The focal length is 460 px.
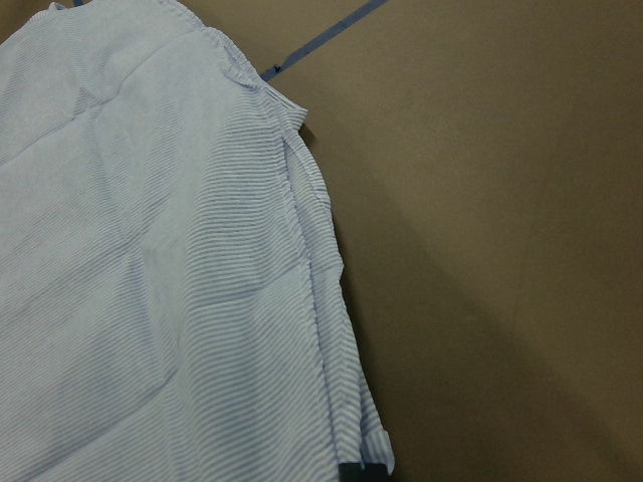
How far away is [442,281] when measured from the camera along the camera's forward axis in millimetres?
236

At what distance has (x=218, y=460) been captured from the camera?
18.0cm

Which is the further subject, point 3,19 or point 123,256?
point 3,19

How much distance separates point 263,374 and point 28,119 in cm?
29.9

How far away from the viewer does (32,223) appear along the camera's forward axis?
0.31 meters

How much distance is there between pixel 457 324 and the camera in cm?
22.5

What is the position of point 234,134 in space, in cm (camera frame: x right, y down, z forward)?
(-5.1, -6.1, 26.8)

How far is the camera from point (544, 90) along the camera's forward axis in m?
0.26

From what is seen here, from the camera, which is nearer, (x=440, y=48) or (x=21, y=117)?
(x=440, y=48)

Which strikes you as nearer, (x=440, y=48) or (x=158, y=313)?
(x=158, y=313)

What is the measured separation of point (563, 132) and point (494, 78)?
0.175 feet

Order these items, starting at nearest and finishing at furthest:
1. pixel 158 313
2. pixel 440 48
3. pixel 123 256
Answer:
1. pixel 158 313
2. pixel 123 256
3. pixel 440 48

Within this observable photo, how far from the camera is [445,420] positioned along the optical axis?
0.689 ft

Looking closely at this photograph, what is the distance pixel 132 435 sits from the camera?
225 mm

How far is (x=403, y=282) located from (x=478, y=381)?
5.9cm

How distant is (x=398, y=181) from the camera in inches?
10.48

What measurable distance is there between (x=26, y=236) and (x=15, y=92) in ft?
0.50

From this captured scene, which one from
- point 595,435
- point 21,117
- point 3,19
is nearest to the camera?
point 595,435

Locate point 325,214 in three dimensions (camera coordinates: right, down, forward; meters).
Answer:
(0.001, -0.014, 0.251)

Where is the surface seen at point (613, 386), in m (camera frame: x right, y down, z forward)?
(0.122, 0.062, 0.195)

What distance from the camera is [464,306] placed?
227 millimetres

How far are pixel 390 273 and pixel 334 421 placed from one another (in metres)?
0.09

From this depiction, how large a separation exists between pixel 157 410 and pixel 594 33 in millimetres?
313
